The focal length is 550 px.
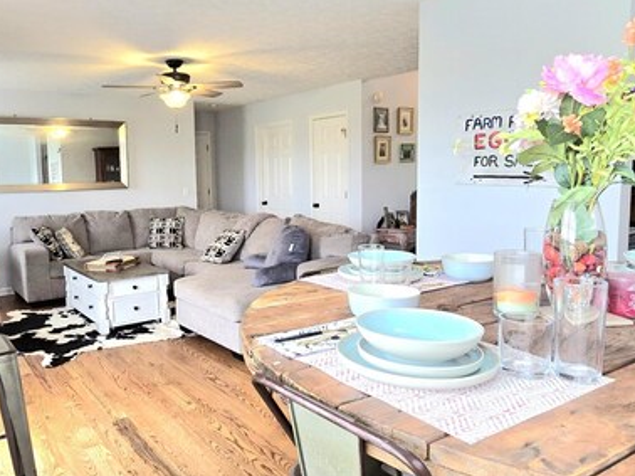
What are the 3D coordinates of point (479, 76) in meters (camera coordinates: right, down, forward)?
(0.88, -0.89, 3.11)

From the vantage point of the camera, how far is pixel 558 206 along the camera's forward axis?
129cm

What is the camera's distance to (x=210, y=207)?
349 inches

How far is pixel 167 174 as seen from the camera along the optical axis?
6.77m

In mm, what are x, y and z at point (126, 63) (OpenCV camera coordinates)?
(-1619, -1480, 4444)

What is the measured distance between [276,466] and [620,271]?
1.54 metres

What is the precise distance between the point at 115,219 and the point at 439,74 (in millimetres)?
4097

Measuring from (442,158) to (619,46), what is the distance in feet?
3.43

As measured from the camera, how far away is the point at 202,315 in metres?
3.81

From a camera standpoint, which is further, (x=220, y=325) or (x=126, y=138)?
(x=126, y=138)

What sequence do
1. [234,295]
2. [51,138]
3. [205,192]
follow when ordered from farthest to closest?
[205,192] → [51,138] → [234,295]

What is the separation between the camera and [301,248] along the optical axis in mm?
4099

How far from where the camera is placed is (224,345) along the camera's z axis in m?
3.61

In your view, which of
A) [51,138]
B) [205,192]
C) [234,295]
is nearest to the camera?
[234,295]

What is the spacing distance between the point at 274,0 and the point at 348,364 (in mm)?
2595

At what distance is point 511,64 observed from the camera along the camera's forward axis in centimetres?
296

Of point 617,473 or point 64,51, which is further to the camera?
point 64,51

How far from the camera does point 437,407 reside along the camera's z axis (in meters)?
0.94

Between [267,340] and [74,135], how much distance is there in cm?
563

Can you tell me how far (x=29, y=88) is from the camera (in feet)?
18.1

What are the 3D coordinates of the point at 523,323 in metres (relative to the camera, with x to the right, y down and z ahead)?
(0.40, 0.17, 1.12)

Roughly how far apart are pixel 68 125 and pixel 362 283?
5.33m

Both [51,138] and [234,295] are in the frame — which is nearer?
[234,295]
